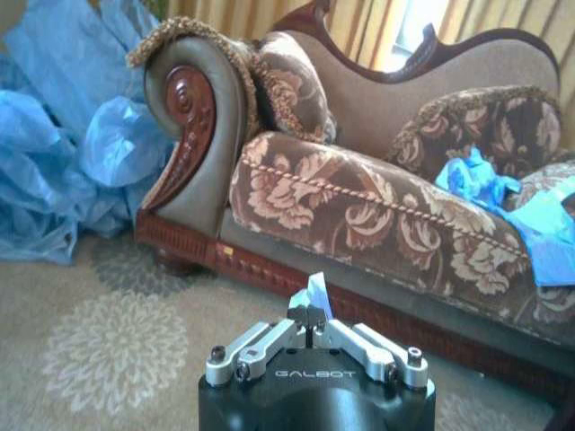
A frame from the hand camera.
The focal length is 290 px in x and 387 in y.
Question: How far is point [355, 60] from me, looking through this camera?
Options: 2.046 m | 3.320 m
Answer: 2.046 m

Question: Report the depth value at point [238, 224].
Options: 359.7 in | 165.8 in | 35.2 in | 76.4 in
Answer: 35.2 in

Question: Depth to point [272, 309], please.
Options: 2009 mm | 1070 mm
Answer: 1070 mm

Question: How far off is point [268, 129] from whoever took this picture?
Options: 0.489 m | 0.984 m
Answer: 0.984 m

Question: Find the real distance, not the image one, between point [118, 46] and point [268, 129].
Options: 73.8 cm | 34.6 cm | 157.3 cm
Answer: 73.8 cm

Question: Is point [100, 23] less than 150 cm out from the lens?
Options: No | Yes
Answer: Yes

